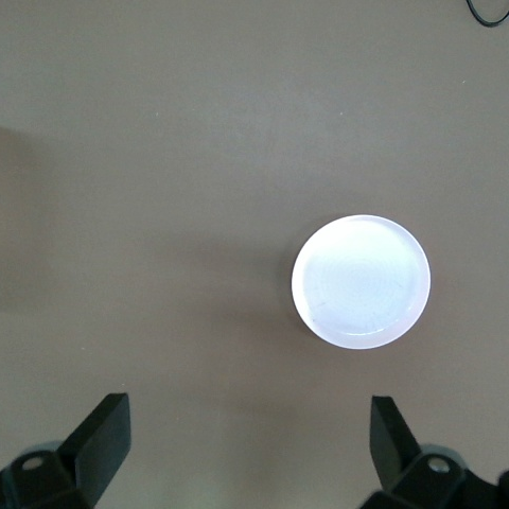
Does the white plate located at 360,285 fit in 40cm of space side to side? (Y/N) Y
